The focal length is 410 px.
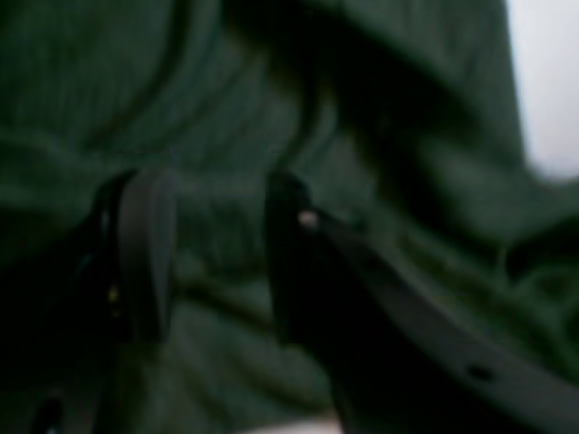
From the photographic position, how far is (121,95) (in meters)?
0.161

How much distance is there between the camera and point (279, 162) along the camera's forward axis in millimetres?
179

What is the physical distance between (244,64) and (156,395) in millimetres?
145

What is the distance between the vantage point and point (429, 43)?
0.683 feet

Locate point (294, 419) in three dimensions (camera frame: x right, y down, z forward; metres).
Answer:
(0.002, 0.084, 0.169)

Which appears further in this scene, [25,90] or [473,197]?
[473,197]

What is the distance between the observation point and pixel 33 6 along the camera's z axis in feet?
0.501

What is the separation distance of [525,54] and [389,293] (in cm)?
21.1

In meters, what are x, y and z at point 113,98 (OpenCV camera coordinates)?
(-0.073, -0.049, 0.160)

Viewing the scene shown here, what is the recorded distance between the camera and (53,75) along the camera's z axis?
0.154 meters

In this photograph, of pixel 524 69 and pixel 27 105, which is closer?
pixel 27 105

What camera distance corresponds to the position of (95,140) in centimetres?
15.6

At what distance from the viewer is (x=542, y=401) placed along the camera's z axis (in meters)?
0.053

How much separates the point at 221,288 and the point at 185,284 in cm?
1.4

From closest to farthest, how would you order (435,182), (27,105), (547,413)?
(547,413) → (27,105) → (435,182)

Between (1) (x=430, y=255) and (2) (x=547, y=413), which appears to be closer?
(2) (x=547, y=413)

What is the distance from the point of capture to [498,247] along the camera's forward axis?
199 mm

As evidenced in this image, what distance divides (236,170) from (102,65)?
71 millimetres

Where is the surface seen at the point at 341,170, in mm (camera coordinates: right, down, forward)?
(22, -20, 189)

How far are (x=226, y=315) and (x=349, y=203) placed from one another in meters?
0.073

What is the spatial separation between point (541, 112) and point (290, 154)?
135 mm

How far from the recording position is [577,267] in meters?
0.214

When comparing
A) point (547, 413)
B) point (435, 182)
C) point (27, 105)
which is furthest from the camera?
point (435, 182)
